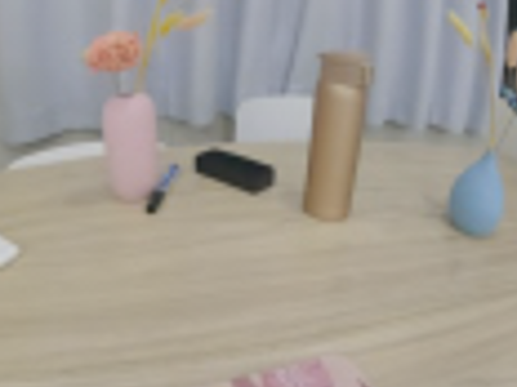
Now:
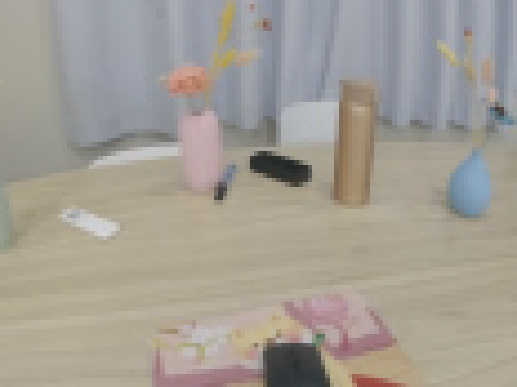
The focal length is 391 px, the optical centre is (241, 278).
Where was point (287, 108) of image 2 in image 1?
[245, 103]
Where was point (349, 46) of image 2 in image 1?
[321, 35]
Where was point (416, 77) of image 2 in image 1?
[394, 73]
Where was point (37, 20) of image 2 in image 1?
out of view
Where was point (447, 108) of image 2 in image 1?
[427, 109]
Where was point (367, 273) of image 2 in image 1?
[356, 323]
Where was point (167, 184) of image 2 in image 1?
[89, 190]
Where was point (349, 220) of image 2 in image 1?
[326, 241]
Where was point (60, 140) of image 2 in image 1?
out of view
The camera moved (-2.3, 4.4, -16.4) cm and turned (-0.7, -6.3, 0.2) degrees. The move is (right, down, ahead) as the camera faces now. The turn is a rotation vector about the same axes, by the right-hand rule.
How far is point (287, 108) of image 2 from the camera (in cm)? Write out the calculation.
Match in image 1: (245, 103)
Lens distortion: too large to triangulate
Depth ≈ 113.1 cm
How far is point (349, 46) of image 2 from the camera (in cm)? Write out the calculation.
Match in image 1: (321, 35)
Lens distortion: too large to triangulate
Depth ≈ 107.5 cm
